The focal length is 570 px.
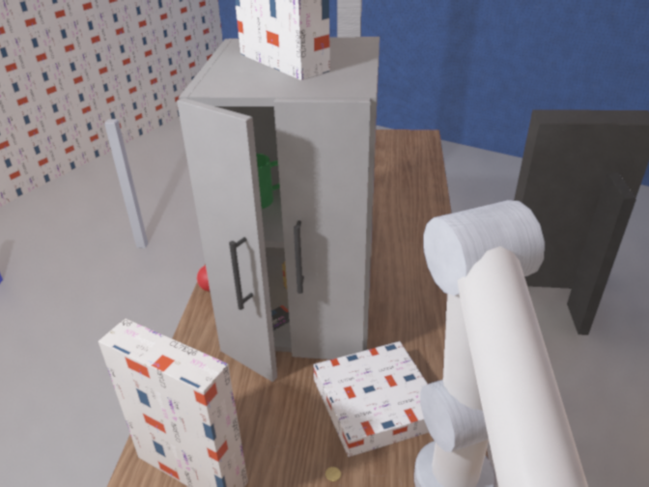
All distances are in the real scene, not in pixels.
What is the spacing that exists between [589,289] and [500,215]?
1855 millimetres

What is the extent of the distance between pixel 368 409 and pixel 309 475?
0.151m

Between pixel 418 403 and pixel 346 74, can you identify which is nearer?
pixel 346 74

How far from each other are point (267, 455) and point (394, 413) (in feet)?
0.763

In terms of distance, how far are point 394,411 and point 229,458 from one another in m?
0.305

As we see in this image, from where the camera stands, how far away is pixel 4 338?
2425mm

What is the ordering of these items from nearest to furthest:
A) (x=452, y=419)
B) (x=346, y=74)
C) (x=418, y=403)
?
(x=452, y=419)
(x=346, y=74)
(x=418, y=403)

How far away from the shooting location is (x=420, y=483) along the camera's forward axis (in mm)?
898

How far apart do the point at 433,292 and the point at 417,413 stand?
0.384 metres

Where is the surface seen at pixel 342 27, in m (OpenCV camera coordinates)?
(0.066, -0.815, 2.148)

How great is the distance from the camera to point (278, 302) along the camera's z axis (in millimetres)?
1273

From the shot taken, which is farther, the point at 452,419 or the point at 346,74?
the point at 346,74

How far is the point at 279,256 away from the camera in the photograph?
141.5 cm

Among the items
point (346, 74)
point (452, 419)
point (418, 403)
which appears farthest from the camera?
point (418, 403)

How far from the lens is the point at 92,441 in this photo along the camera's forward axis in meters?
1.999

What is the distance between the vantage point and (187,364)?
0.765 m

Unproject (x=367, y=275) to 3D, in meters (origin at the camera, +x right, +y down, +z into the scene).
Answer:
(0.077, 0.059, 1.033)

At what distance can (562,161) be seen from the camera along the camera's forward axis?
7.525ft

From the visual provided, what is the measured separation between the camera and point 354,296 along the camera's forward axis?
3.427 feet

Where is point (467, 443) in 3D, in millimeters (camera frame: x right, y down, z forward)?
(194, 271, 784)

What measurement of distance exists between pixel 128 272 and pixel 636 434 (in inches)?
88.99

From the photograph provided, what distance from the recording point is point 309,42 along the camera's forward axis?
2.899 feet

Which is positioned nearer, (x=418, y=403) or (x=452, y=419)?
(x=452, y=419)
